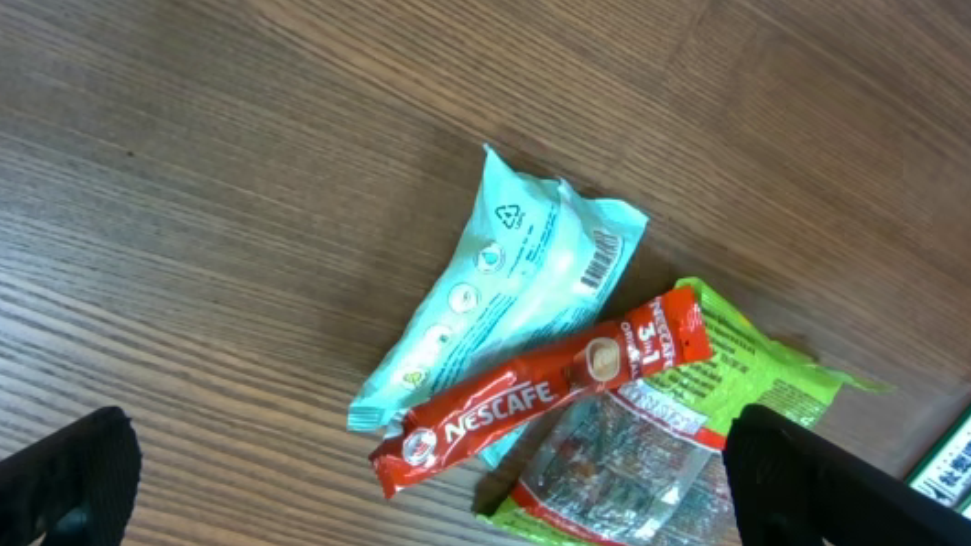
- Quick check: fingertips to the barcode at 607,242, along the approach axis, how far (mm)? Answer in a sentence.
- The along-axis distance from the fingertips to the barcode at 607,242 works out to 144 mm.
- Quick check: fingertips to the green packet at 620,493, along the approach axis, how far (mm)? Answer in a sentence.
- The along-axis distance from the fingertips to the green packet at 620,493 works out to 132 mm.
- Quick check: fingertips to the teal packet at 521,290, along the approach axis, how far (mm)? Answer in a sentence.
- The along-axis distance from the fingertips to the teal packet at 521,290 works out to 126 mm.
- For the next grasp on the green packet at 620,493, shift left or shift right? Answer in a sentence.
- To line up with the green packet at 620,493, the gripper must shift right.
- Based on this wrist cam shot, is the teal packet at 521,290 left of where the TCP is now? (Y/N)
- N
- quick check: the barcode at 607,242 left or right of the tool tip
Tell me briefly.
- The barcode at 607,242 lies to the gripper's right.
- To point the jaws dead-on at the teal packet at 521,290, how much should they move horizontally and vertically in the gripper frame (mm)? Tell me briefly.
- Move 34 mm right and 51 mm down.
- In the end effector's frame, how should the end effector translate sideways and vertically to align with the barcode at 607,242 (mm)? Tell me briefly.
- It's 71 mm right and 39 mm down.
